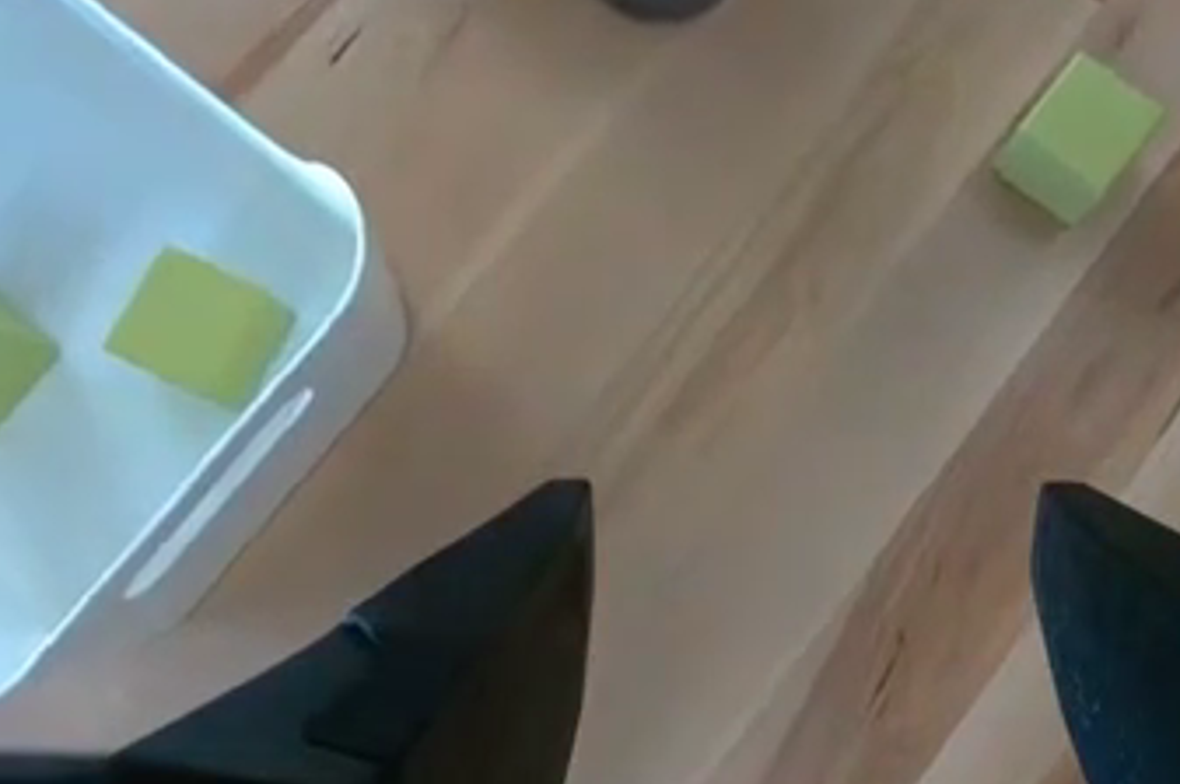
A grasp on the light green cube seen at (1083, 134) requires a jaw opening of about 4 cm.
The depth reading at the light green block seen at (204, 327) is 28 cm.
